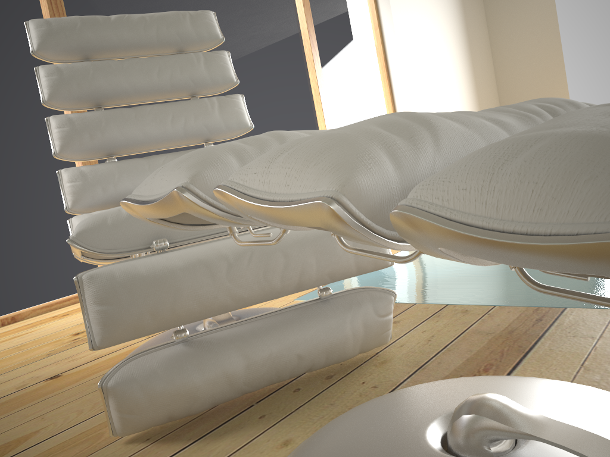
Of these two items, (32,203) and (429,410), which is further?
(32,203)

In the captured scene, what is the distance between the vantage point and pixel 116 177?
1.39 metres

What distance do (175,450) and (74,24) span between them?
1226mm

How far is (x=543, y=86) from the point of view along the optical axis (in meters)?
5.77

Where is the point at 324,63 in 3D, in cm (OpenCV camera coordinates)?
(15, -112, 397)

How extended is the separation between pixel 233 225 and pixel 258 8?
3333 millimetres

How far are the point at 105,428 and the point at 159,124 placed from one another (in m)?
0.83

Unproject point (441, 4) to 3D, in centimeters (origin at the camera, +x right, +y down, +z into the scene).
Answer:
(135, -206, 521)

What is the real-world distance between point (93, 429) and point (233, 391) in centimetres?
28

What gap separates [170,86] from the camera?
5.14 feet

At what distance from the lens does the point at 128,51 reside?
1.60m

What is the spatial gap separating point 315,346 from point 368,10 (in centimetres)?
407

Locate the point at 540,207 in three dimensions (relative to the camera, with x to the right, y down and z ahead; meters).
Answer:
(0.10, 0.00, 0.22)

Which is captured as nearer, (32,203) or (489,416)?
(489,416)

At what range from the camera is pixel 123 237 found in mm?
903

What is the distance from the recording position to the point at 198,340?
3.02ft

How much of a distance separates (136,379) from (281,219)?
2.05 feet

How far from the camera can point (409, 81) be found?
460 centimetres

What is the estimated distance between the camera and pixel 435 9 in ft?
16.8

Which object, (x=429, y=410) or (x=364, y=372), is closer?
(x=429, y=410)

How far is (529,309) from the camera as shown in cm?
118

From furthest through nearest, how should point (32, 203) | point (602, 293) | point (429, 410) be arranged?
point (32, 203) > point (602, 293) > point (429, 410)

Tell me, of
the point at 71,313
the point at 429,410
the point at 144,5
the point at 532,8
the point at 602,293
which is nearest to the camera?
the point at 429,410
